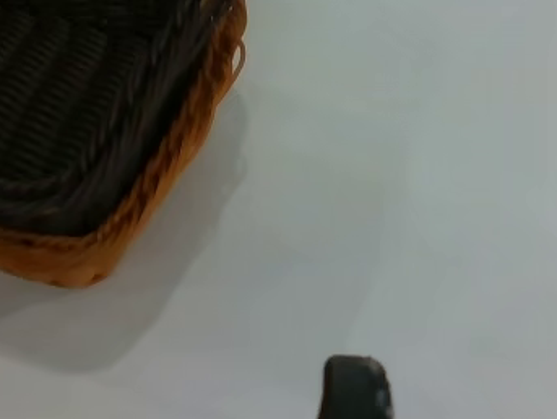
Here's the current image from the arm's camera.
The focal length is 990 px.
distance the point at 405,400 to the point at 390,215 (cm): 10.7
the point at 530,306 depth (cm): 53.1
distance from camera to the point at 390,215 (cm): 55.6
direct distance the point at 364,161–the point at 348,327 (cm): 10.6
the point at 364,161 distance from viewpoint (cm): 57.4
